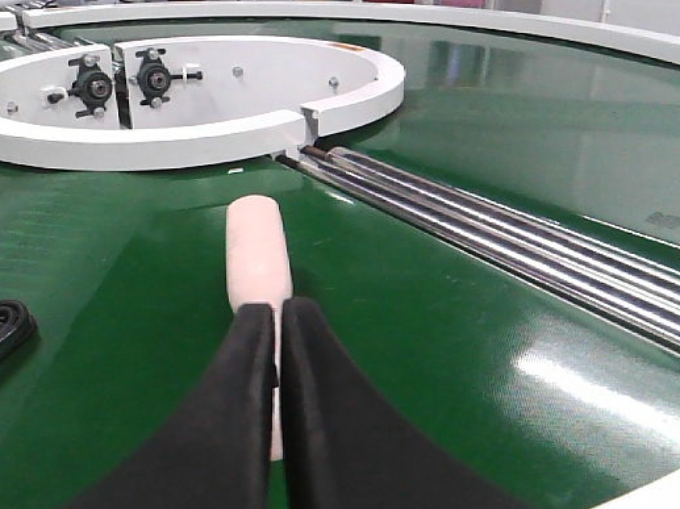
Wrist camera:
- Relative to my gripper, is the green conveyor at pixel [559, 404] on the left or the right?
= right
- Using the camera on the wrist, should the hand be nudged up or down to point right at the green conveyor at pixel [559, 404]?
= down
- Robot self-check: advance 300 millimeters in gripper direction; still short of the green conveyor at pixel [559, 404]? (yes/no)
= No
